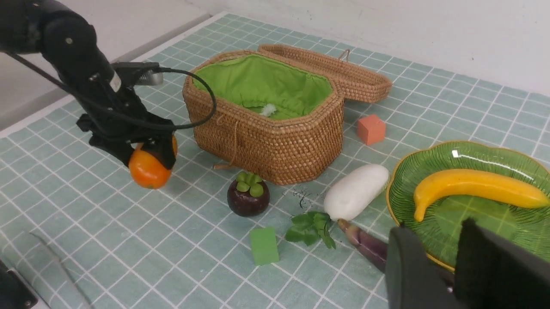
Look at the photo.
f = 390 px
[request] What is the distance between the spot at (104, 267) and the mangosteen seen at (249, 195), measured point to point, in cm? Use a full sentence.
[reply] A straight line from the spot at (104, 267) to the mangosteen seen at (249, 195) would be 22.8 centimeters long.
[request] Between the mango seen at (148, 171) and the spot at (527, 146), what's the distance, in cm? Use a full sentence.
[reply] The mango seen at (148, 171) and the spot at (527, 146) are 61.3 centimeters apart.
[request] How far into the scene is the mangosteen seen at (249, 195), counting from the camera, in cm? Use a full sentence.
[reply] From the lens, the mangosteen seen at (249, 195) is about 56.7 centimeters away.
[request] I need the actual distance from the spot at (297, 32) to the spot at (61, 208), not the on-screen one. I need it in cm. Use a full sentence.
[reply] The estimated distance from the spot at (61, 208) to the spot at (297, 32) is 72.4 centimeters.
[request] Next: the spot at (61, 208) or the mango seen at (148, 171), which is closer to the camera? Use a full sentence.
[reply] Checking the spot at (61, 208) against the mango seen at (148, 171), the one with less depth is the mango seen at (148, 171).
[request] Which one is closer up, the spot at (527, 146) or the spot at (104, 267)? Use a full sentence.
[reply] In the comparison between the spot at (527, 146) and the spot at (104, 267), the closer to the camera is the spot at (104, 267).
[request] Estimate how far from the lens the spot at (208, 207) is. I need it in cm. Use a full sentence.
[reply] The spot at (208, 207) has a depth from the camera of 62.1 centimeters.
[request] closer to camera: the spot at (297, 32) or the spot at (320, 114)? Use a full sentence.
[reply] In this photo, of the spot at (297, 32) and the spot at (320, 114), the one closer to the camera is the spot at (320, 114).
